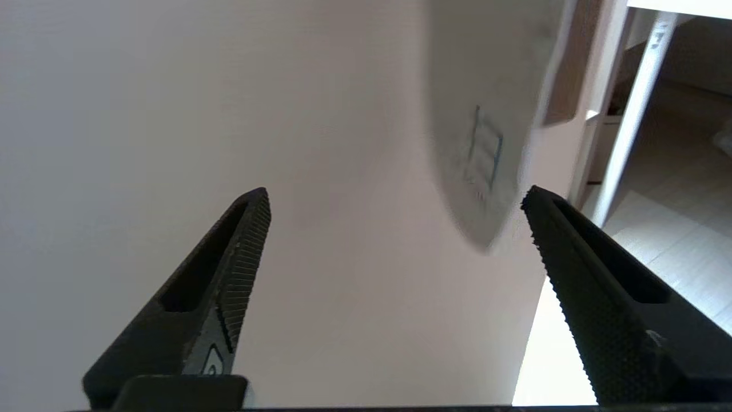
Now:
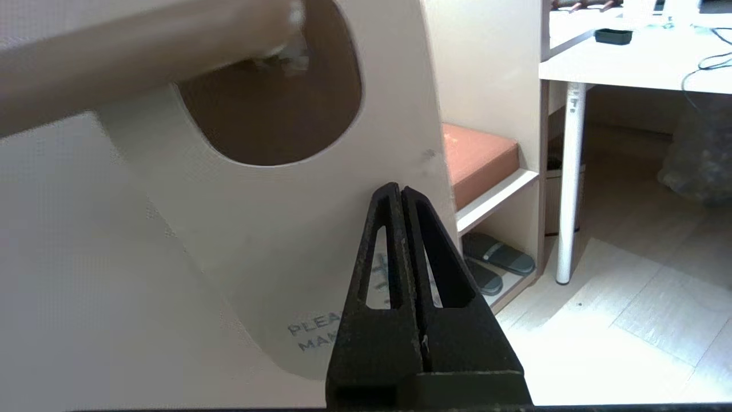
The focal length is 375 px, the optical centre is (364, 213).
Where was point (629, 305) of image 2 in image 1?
[658, 257]
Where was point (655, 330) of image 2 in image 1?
[680, 281]
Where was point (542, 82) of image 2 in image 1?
[629, 11]
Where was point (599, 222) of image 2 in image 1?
[642, 178]
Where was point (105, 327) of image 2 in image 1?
[318, 105]
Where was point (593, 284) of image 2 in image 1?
[625, 233]
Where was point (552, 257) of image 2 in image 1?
[587, 204]
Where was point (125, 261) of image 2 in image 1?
[353, 40]
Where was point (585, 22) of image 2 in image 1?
out of view
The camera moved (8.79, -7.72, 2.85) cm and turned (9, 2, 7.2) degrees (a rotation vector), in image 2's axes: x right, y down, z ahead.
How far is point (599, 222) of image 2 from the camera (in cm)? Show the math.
In image 1: (642, 178)
Lens distortion: small
Without the rotation = (642, 178) rotated by (-9, -2, -7.2) degrees = (617, 204)
Shift in x = 617 − 599 = 18 px
Pixels from centre = 617 − 364 = 253 px
Depth = (focal length × move right − pixels from centre × move ahead) ÷ shift = (375 × 8.79 − 253 × 2.85) ÷ 18 = (3296.25 − 721.05) ÷ 18 = 2575.2 ÷ 18 = 143.1 cm
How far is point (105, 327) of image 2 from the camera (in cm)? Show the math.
In image 1: (318, 105)
Lens distortion: small
Without the rotation = (318, 105) rotated by (-9, -2, -7.2) degrees = (297, 173)
Shift in x = 297 − 105 = 192 px
Pixels from centre = 297 − 364 = -67 px
Depth = (focal length × move right − pixels from centre × move ahead) ÷ shift = (375 × 8.79 − (-67) × 2.85) ÷ 192 = (3296.25 − (-190.95)) ÷ 192 = 3487.2 ÷ 192 = 18.2 cm
